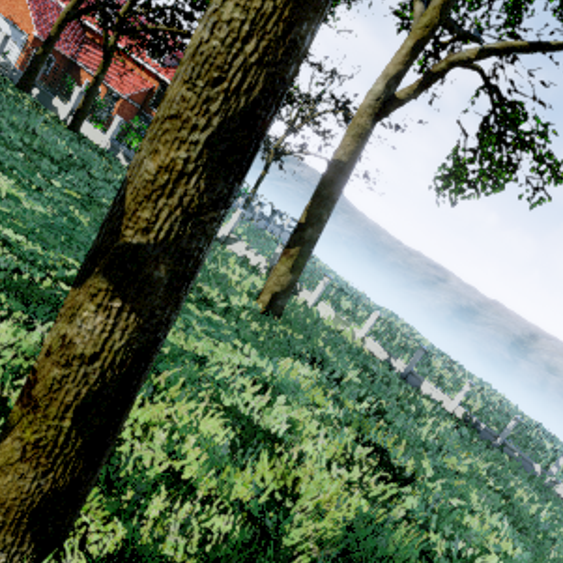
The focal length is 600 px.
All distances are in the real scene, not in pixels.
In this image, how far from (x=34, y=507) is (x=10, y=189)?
52.9ft

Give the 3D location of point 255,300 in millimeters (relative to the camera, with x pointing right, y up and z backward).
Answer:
(-943, -973, -25339)

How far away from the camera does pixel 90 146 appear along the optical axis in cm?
3720

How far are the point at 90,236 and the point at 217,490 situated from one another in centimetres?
1215

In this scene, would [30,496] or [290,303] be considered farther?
[290,303]

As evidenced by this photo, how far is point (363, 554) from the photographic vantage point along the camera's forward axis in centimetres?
997

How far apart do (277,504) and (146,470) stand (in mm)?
2864

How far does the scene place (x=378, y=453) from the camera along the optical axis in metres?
16.1

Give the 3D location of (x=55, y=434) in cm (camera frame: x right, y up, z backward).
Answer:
(-195, -139, -541)

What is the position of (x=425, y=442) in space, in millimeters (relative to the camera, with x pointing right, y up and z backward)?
(5076, -5682, -19929)

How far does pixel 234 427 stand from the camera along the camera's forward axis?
11678mm

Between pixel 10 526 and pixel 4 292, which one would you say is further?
pixel 4 292

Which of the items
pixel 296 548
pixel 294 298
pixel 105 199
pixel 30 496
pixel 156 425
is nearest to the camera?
pixel 30 496

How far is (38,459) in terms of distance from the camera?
5469 millimetres

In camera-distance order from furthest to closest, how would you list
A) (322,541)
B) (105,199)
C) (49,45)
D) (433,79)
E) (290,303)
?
1. (49,45)
2. (290,303)
3. (105,199)
4. (433,79)
5. (322,541)

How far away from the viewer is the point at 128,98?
54188mm

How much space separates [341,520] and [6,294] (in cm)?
771

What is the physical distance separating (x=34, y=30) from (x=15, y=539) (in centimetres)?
5345

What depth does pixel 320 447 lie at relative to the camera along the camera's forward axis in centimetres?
1389

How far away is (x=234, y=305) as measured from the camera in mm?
23062

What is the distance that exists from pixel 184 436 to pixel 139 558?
3.83 m

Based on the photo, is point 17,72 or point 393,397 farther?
point 17,72

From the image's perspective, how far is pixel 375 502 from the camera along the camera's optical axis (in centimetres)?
1259
